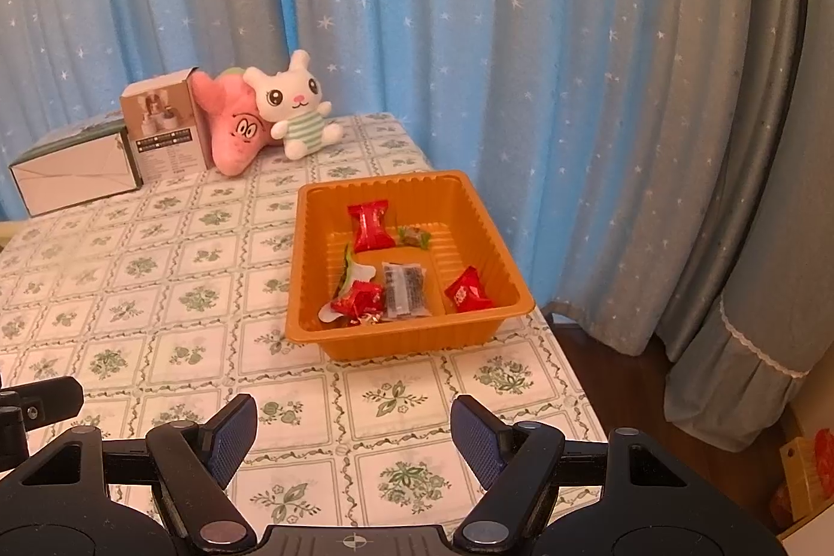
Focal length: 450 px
Query: Of the two upright gridlines in a rule-of-thirds overlay, which one, left or right, is closer to the pink plush? Format: JSON
Result: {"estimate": "left"}
Query: After the wrist spins the camera 360 degrees about its viewing axis, where does the pink plush appear, left or right? Format: JSON
Result: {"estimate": "left"}
